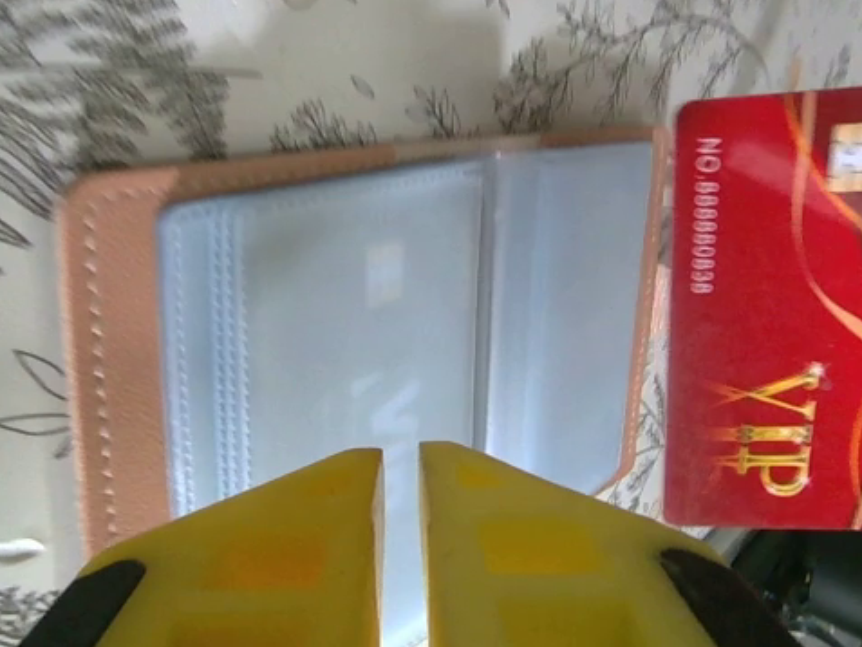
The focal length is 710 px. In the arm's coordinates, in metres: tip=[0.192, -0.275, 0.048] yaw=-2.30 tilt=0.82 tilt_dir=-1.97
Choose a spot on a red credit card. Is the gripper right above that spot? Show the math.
Red credit card: pixel (814, 356)
Spot straight below the gripper: (291, 418)
Gap right in the image ≈ 0.070 m
Gap up in the image ≈ 0.005 m
Image right, in the arm's axes = (cos(yaw), sin(yaw)) = (cos(-2.30), sin(-2.30)) = (-0.666, -0.746)
Image up, in the arm's axes = (-sin(yaw), cos(yaw)) = (0.746, -0.666)
Move = gap right × image right + gap up × image up = 0.070 × (-0.666, -0.746) + 0.005 × (0.746, -0.666) = (-0.043, -0.056) m
New position = tip + move = (0.192, -0.275) + (-0.043, -0.056) = (0.149, -0.331) m
Length of the move = √((-0.043)² + (-0.056)²) = 0.071 m
Lined up (within 0.02 m)? 0.071 ≥ 0.02, so no
